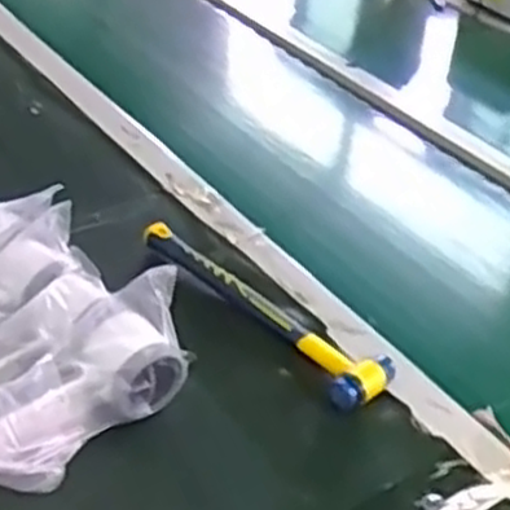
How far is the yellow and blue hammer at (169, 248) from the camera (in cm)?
75.1
